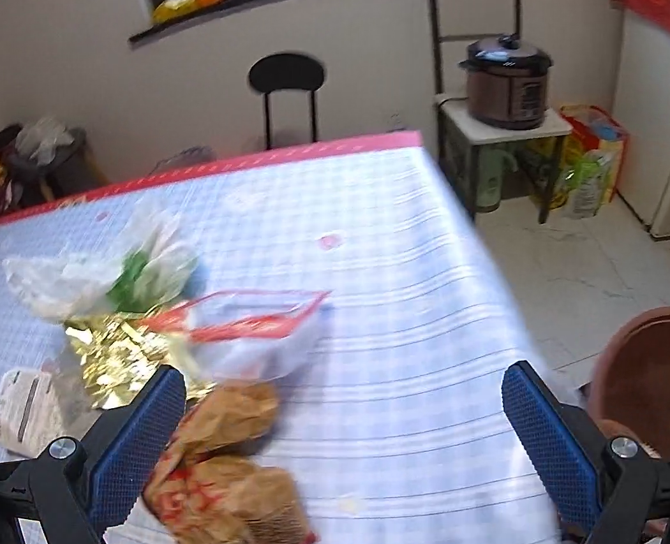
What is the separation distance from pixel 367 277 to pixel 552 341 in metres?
0.932

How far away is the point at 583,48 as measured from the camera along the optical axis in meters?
1.186

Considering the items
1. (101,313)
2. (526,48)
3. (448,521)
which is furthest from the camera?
(526,48)

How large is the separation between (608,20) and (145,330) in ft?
6.117

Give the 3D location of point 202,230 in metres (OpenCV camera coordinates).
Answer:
(-0.184, -0.056, 0.522)

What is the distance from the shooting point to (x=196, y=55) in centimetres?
115.4

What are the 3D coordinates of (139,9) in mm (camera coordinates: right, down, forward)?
(-679, -888, 1001)

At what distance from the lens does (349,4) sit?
1.095 metres

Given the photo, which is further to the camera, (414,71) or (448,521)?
(414,71)

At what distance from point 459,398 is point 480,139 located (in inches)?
39.43

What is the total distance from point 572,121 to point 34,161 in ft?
6.827

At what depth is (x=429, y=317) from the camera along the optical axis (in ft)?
1.146

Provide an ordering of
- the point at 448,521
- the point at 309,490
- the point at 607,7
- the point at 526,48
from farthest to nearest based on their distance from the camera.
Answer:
the point at 607,7, the point at 526,48, the point at 309,490, the point at 448,521

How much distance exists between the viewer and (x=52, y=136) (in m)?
1.061

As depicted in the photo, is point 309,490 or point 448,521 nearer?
point 448,521

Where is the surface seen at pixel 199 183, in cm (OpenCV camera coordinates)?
(-22.5, -14.5, 61.1)

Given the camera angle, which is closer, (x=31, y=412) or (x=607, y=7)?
(x=31, y=412)

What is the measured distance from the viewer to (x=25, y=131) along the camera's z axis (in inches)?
41.47

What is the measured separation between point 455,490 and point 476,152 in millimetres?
1112

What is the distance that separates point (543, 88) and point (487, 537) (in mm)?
1184

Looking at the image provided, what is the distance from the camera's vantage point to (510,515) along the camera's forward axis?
205 millimetres

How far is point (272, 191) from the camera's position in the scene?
0.550 m

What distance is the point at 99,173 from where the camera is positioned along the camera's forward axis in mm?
1350
